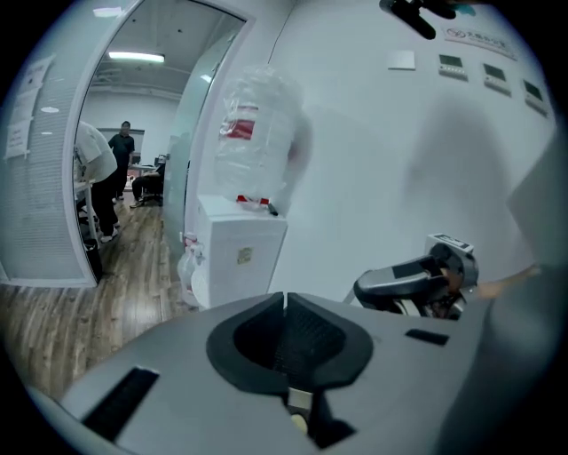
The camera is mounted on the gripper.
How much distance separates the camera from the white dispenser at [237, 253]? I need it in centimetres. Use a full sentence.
The distance from the camera to the white dispenser at [237, 253] is 41.9 centimetres.
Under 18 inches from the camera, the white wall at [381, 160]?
Yes.
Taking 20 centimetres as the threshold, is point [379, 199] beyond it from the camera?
Yes.
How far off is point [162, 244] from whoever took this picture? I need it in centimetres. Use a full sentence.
Point [162, 244] is at a depth of 127.6 centimetres.
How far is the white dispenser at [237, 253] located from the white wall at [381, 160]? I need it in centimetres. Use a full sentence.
The Euclidean distance from the white dispenser at [237, 253] to the white wall at [381, 160] measures 49.9 centimetres.
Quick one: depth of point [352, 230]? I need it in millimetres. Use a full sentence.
Seen from the camera, point [352, 230] lies at a depth of 350 millimetres.
